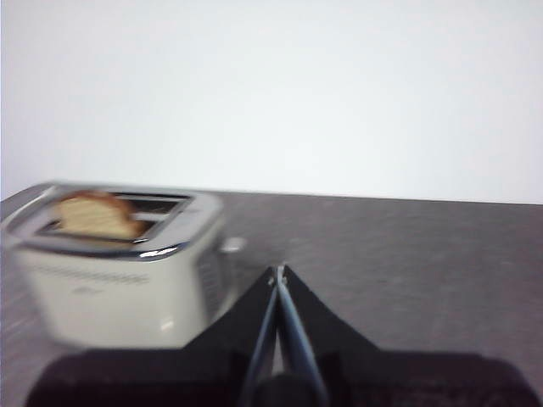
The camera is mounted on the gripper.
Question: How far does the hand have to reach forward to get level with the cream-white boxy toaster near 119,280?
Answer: Something like 26.9cm.

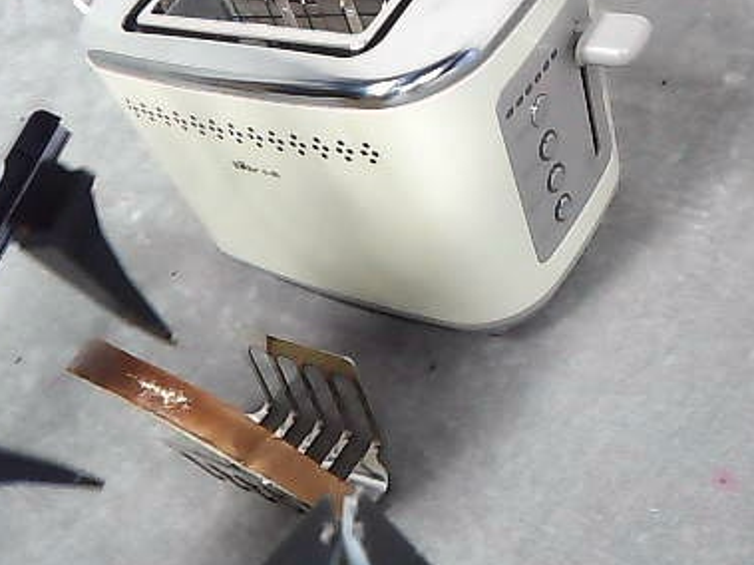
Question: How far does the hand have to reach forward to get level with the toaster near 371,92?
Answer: Something like 26.6cm.

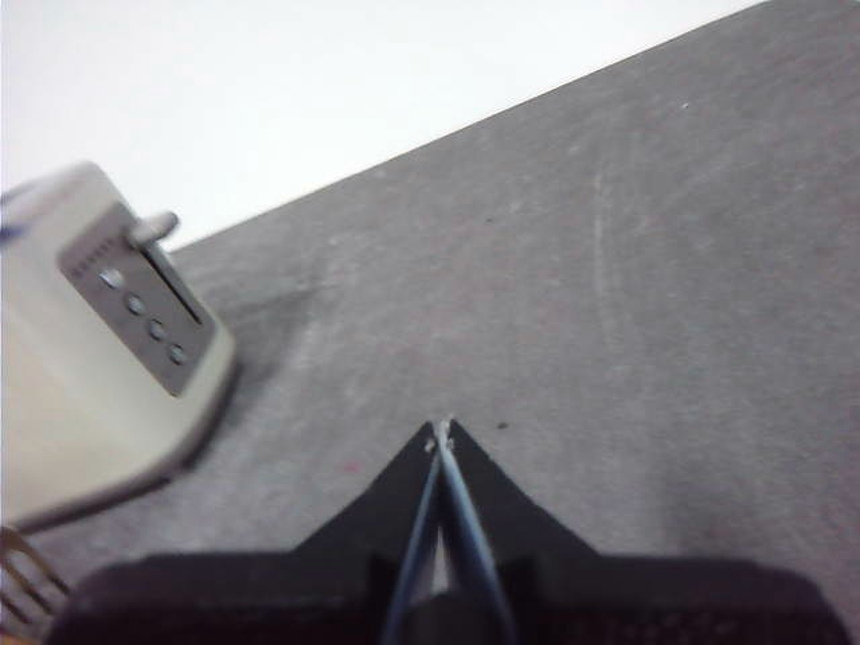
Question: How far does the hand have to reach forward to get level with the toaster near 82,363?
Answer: Something like 20.4cm.

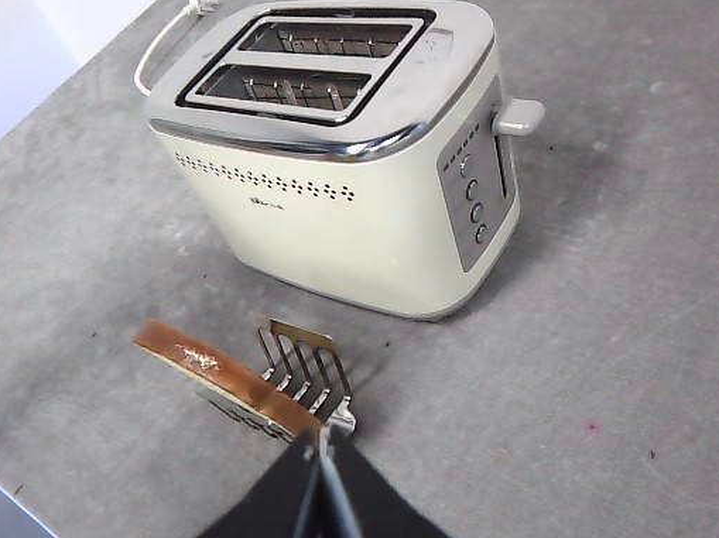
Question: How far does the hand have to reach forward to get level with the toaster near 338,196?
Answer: Something like 29.5cm.

